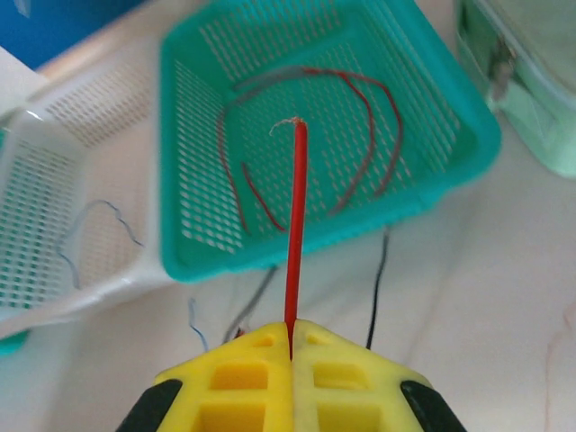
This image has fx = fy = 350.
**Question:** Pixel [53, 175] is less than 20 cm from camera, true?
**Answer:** No

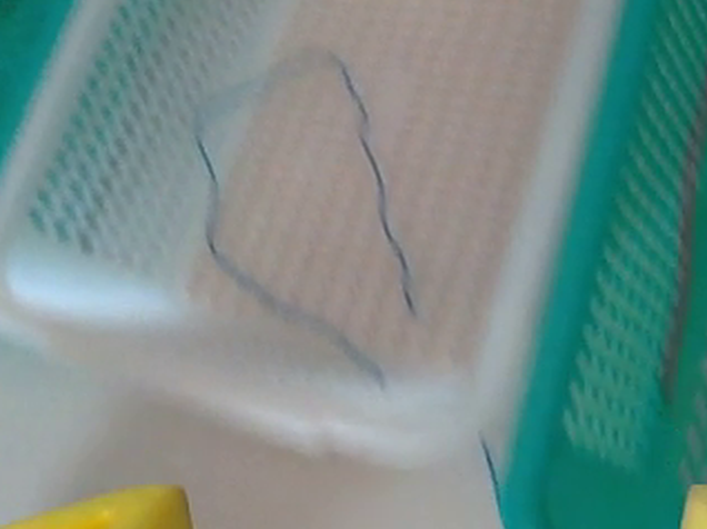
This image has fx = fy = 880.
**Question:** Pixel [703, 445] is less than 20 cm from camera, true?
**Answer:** No

